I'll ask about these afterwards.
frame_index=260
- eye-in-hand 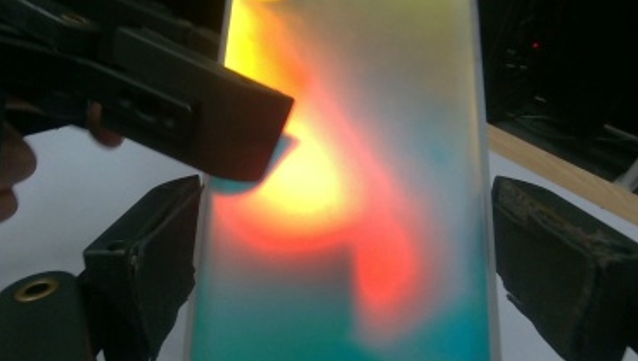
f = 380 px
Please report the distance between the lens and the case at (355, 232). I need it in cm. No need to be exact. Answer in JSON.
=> {"value_cm": 8}
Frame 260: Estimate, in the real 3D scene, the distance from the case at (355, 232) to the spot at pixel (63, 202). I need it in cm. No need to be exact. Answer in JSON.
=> {"value_cm": 31}
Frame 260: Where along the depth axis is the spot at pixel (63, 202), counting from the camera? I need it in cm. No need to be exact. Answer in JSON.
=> {"value_cm": 30}
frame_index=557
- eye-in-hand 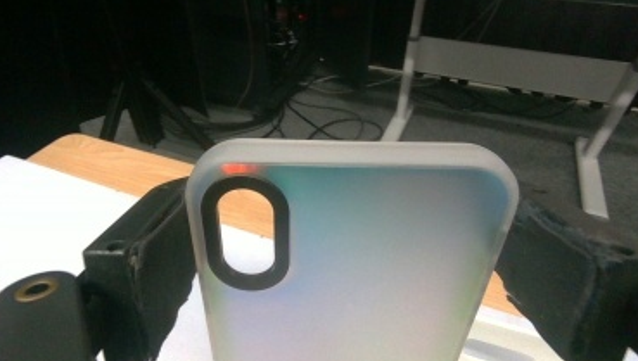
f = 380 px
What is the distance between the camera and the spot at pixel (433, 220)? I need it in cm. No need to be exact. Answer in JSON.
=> {"value_cm": 8}
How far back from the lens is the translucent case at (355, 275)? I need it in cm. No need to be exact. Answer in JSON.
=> {"value_cm": 8}
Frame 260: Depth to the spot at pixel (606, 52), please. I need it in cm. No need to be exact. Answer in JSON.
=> {"value_cm": 146}
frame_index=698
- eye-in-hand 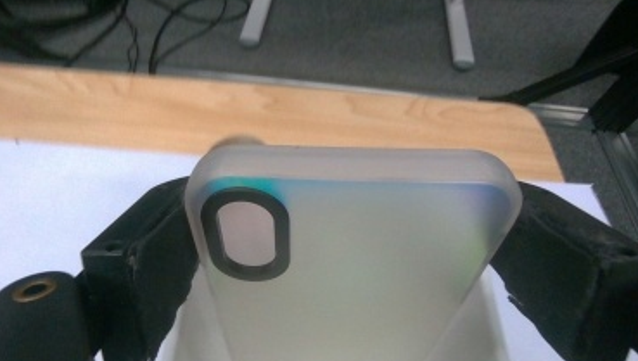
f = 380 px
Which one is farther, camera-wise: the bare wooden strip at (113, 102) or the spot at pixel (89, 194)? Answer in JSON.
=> {"value": "bare wooden strip at (113, 102)"}
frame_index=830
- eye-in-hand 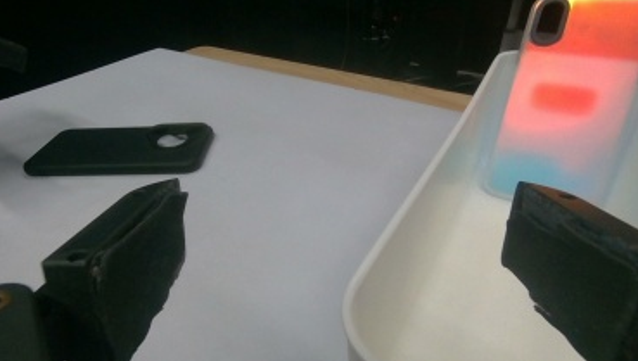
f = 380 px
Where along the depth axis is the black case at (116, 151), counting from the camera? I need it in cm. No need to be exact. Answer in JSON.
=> {"value_cm": 35}
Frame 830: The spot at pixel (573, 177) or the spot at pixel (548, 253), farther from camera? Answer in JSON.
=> {"value": "spot at pixel (573, 177)"}
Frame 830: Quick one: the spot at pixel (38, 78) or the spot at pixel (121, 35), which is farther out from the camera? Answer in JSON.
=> {"value": "spot at pixel (121, 35)"}
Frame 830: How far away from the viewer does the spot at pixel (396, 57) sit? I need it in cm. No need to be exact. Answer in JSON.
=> {"value_cm": 204}
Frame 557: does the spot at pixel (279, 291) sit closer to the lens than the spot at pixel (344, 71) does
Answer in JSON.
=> {"value": true}
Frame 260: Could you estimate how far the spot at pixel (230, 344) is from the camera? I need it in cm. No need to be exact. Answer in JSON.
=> {"value_cm": 8}
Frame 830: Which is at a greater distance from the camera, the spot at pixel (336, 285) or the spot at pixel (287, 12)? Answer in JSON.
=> {"value": "spot at pixel (287, 12)"}
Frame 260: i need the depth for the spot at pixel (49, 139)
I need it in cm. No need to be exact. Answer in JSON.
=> {"value_cm": 37}
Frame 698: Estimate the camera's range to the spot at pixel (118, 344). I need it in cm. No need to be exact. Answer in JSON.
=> {"value_cm": 7}
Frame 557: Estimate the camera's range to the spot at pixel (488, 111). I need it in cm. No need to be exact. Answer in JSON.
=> {"value_cm": 182}
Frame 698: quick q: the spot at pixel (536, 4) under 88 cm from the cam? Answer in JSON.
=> {"value": false}
